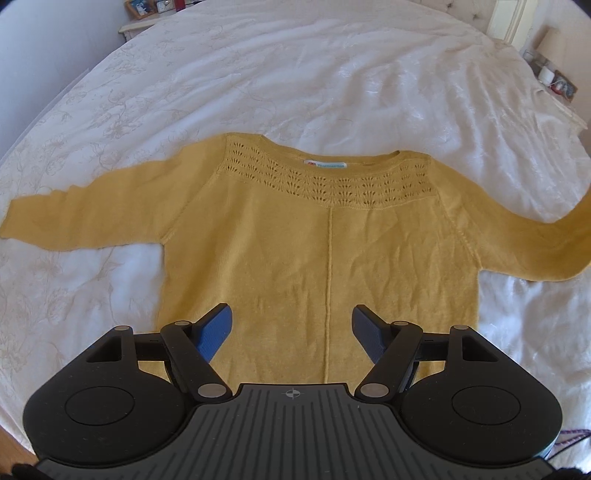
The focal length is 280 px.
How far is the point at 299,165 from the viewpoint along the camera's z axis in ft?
1.212

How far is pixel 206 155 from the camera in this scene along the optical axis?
36.9 cm

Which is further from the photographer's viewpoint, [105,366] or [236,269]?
[236,269]

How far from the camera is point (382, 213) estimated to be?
1.096ft

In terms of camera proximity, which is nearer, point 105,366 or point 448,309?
point 105,366

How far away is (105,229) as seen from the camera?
0.312m

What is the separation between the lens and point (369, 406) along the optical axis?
0.055 m

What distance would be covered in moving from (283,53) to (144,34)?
1.660 ft

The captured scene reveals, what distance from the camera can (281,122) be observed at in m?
0.408

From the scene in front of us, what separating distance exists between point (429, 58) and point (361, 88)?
0.389 metres

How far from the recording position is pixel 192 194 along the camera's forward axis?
342 millimetres

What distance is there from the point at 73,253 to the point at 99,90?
46.0cm

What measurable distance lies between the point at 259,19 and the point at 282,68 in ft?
1.251

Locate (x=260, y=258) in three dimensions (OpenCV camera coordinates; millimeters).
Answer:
(-36, 13, 306)

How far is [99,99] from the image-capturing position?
452 mm

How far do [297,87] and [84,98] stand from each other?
52.0 cm

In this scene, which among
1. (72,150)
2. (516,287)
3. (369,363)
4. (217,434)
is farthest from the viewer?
(72,150)

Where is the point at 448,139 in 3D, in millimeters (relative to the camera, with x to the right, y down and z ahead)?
(288, -199, 420)

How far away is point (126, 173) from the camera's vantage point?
0.356m

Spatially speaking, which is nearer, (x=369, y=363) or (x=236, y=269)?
(x=369, y=363)

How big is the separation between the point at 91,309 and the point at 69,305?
4.3 centimetres

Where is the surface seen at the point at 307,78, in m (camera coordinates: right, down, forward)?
(0.030, -0.344, 0.484)

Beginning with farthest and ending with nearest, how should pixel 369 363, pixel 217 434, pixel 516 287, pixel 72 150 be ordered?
pixel 72 150 → pixel 516 287 → pixel 369 363 → pixel 217 434
